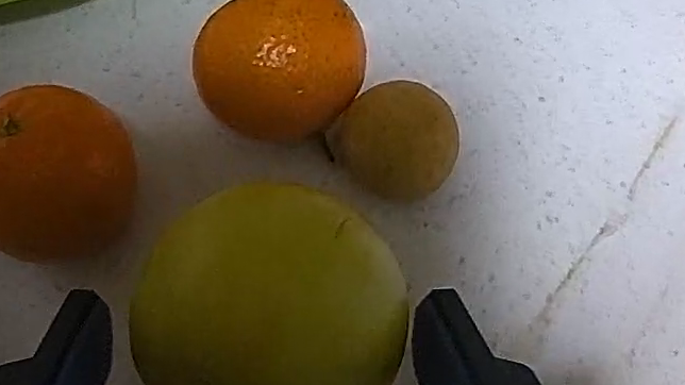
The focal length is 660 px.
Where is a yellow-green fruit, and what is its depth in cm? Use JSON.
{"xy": [267, 335], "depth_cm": 9.4}
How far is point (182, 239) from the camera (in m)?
0.11
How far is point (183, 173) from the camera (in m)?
0.17
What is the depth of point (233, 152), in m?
0.17
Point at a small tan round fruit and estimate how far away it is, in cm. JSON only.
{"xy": [395, 138], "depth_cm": 14.0}
